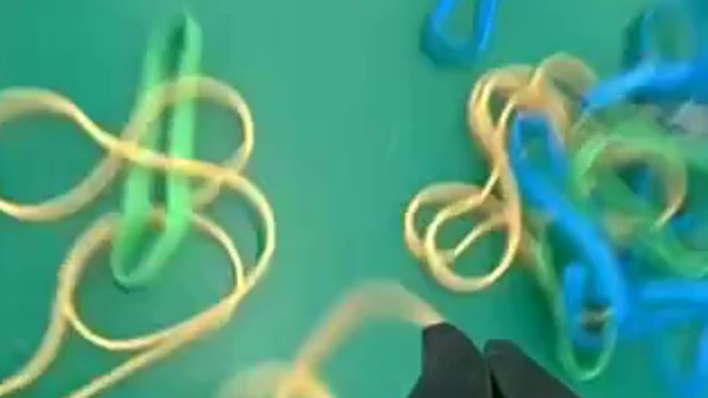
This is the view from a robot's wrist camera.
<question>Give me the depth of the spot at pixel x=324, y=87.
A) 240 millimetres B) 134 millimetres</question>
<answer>A</answer>
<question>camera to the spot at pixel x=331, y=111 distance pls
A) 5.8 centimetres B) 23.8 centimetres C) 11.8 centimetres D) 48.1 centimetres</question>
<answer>B</answer>
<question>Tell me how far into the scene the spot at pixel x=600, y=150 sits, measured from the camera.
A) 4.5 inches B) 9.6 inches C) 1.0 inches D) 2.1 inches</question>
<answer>B</answer>
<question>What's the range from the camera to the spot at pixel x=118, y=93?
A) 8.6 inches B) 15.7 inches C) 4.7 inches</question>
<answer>A</answer>
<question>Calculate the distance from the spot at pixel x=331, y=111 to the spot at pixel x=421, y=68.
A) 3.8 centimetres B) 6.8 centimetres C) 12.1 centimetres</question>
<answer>A</answer>
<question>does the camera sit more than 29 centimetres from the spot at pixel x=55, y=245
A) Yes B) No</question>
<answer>B</answer>
